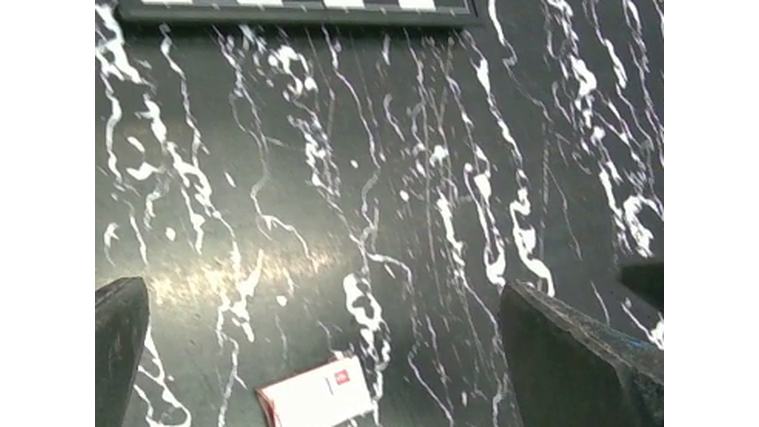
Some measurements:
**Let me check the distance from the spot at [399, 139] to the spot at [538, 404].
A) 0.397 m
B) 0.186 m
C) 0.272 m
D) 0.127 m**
A) 0.397 m

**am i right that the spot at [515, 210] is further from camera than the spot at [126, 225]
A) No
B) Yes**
B) Yes

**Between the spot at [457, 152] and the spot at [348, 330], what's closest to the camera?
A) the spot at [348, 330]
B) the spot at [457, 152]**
A) the spot at [348, 330]

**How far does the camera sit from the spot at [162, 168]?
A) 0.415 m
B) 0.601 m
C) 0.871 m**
A) 0.415 m

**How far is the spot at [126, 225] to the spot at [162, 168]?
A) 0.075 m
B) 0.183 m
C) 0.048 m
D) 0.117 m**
C) 0.048 m

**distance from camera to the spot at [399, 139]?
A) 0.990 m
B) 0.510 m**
B) 0.510 m

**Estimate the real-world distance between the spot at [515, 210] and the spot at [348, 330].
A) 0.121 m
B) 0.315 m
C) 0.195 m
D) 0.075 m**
C) 0.195 m

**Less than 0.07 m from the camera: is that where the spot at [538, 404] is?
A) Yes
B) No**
B) No

